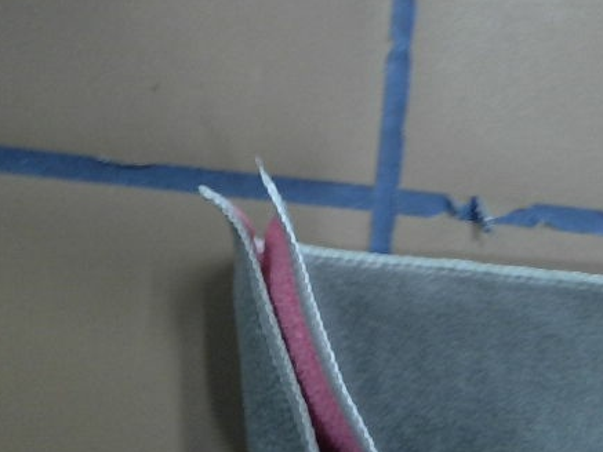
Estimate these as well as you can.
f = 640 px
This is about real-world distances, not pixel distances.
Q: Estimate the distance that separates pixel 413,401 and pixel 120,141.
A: 147 mm
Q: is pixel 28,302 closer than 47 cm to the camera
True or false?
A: true
